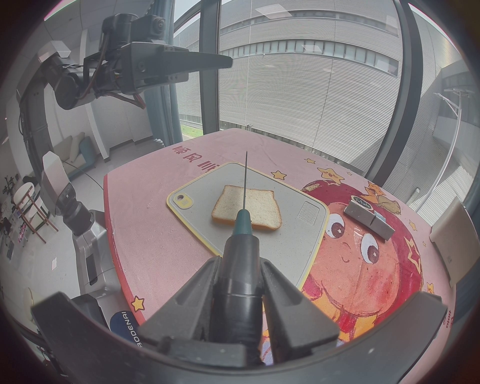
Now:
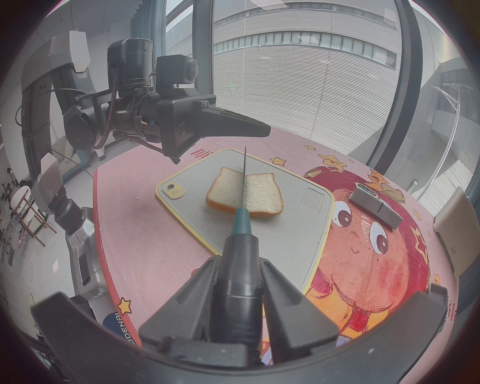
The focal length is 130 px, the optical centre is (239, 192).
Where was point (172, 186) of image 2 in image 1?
[182, 197]
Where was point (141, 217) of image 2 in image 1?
[153, 224]
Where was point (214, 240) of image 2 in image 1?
[220, 247]
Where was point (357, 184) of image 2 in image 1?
[353, 197]
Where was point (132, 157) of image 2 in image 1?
[142, 166]
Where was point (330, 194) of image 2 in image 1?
[325, 207]
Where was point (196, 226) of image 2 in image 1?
[204, 234]
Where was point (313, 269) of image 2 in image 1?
[305, 275]
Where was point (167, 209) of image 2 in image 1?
[177, 218]
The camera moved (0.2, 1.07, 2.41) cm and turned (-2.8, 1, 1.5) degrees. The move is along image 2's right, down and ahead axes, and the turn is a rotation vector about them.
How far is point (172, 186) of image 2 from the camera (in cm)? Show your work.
Same point in image 1: (182, 197)
Lens distortion: too large to triangulate
Depth ≈ 20.2 cm
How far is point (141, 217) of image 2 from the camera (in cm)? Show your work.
Same point in image 1: (153, 224)
Lens distortion: too large to triangulate
Depth ≈ 15.8 cm
